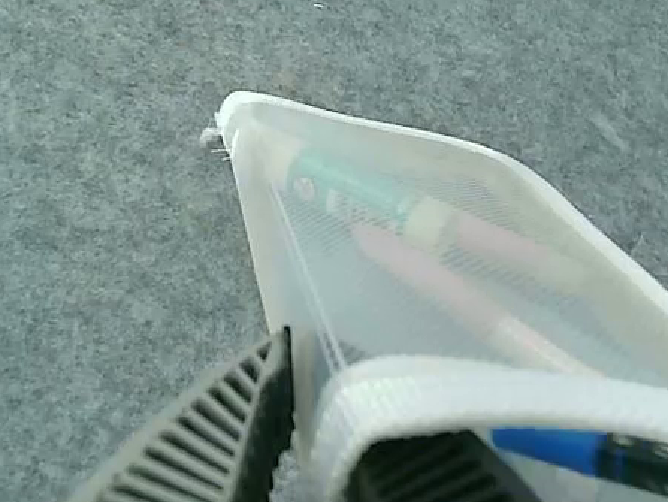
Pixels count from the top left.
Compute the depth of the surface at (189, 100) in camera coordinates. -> 0.271 m
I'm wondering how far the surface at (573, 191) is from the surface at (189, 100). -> 0.164 m
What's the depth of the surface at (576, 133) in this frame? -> 0.298 m
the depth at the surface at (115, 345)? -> 0.235 m
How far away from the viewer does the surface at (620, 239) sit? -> 0.284 m
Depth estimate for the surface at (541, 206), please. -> 0.266 m
